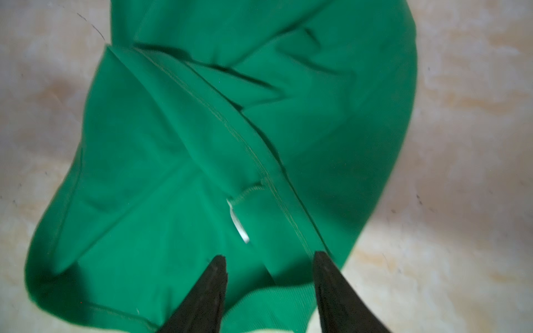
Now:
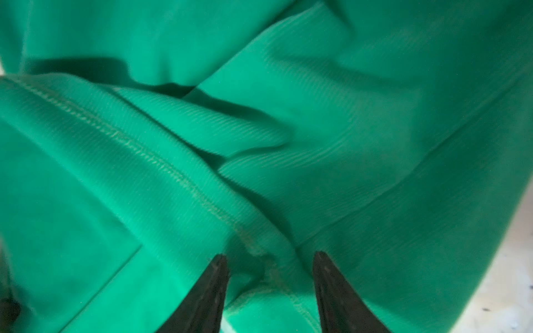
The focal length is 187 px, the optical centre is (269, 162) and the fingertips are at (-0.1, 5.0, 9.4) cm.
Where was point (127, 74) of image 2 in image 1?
[190, 58]
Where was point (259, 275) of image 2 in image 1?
[257, 179]
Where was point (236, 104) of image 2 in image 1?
[253, 77]
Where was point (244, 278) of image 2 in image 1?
[248, 179]
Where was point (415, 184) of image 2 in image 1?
[345, 130]
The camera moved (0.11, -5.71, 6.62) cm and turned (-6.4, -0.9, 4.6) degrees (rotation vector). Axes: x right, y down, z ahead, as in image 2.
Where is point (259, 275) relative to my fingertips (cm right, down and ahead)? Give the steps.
In image 1: (257, 179)
Lens distortion: small
With the camera's turn undone = (257, 179) rotated by (6.4, 0.9, -4.6) degrees = (261, 159)
Disparity in y = 159 − 275 = -116 px
Pixels from centre = 159 − 162 = -3 px
Depth = (focal length × move down − pixels from centre × move ahead) / disparity = (187 × (-5.71) − (-3) × 6.62) / (-116) = (-1067.77 − (-19.86)) / (-116) = -1047.91 / (-116) = 9.0 cm
Right of the camera ≈ -0.5 cm
Down from the camera ≈ 5.1 cm
Offset = (right, down, depth) − fingertips = (-0.5, 5.1, 9.0) − (-0.1, 5.0, 9.4) = (-0.4, 0.1, -0.4) cm
Would the fingertips close on that exact spot? yes
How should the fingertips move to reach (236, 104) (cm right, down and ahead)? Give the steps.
In image 1: (253, 77)
Lens distortion: small, but non-square pixels can throw off triangulation
Depth by eye ≈ 9.1 cm
Right of the camera = (x − centre x) × depth / focal length = (236 − 269) × 9.1 / 187 = -1.6 cm
Down from the camera = (y − centre y) × depth / focal length = (104 − 162) × 9.1 / 187 = -2.8 cm
Offset = (right, down, depth) − fingertips = (-1.6, -2.8, 9.1) − (-0.1, 5.0, 9.4) = (-1.5, -7.8, -0.3) cm
Would the fingertips close on that exact spot? no
